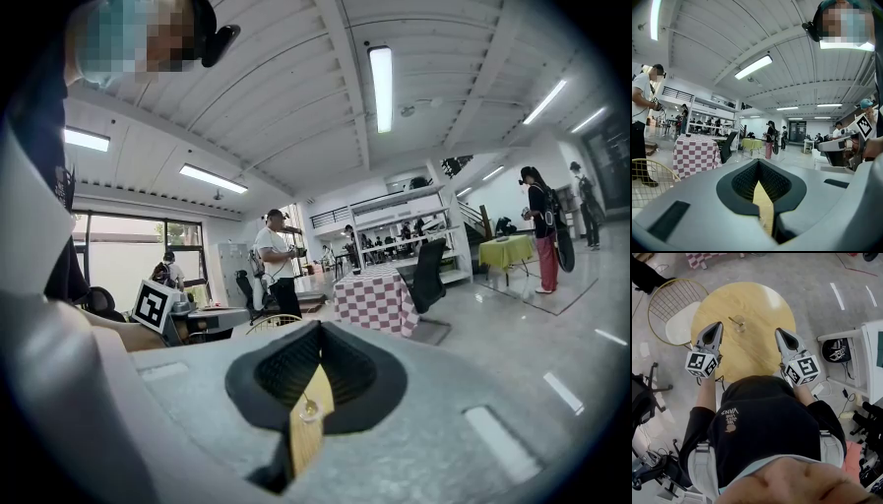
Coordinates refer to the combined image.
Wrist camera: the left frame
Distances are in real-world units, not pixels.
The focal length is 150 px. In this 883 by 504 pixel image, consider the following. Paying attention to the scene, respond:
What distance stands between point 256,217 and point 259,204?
36.3cm

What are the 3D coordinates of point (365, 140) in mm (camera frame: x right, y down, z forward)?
(798, -1797, 2095)

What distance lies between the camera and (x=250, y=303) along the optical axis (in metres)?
2.883

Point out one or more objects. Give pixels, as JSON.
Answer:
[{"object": "cup", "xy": [310, 409]}]

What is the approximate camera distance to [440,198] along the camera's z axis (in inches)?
101.37

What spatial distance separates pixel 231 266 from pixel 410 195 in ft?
14.207

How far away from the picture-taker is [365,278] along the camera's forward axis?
1.401 m

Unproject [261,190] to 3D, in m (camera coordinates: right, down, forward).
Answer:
(-1.400, -1.458, 3.424)

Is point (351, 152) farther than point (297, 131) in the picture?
Yes

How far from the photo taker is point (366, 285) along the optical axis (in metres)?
1.279

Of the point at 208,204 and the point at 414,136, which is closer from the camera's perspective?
the point at 414,136

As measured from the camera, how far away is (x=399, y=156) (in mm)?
2852

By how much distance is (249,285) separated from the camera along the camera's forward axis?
10.323 feet

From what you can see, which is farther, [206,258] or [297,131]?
[206,258]

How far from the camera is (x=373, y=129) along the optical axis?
2.064m

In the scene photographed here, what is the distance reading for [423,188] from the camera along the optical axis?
90.34 inches

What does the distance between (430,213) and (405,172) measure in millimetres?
7161

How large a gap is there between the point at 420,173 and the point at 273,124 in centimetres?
838.7
